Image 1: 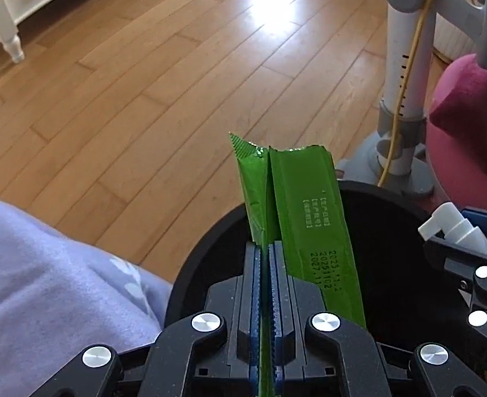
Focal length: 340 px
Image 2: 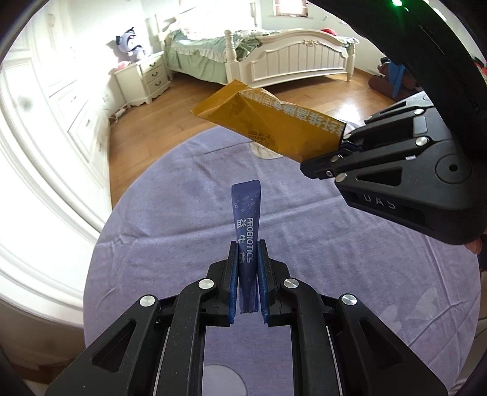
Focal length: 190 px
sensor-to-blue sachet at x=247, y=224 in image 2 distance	13.0 centimeters.
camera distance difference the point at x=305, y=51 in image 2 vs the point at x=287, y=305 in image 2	125.5 centimeters.
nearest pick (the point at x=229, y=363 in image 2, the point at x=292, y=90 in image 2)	The point at x=229, y=363 in image 2.
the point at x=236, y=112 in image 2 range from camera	15.7 centimeters.
